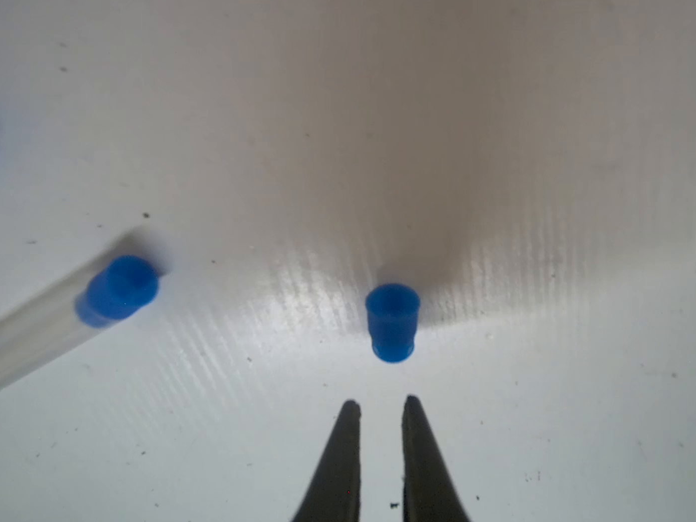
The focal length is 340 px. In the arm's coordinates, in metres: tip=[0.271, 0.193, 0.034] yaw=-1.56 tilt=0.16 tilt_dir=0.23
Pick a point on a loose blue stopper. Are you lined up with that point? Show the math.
Loose blue stopper: at (392, 321)
Going straight down, the gripper lands at: (379, 363)
Error right in the picture ≈ 0.004 m
Error up in the picture ≈ 0.018 m
Picture right, in the arm's axes = (cos(yaw), sin(yaw)) = (cos(-1.56), sin(-1.56)) = (0.011, -1.000)
Picture up, in the arm's axes = (-sin(yaw), cos(yaw)) = (1.000, 0.011)
Move = error right × picture right + error up × picture up = 0.004 × (0.011, -1.000) + 0.018 × (1.000, 0.011) = (0.018, -0.004) m
Target = tip + move = (0.271, 0.193) + (0.018, -0.004) = (0.289, 0.189) m
Length of the move = √(0.018² + (-0.004)²) = 0.018 m
Lined up (within 0.02 m)? 0.018 < 0.02, so yes
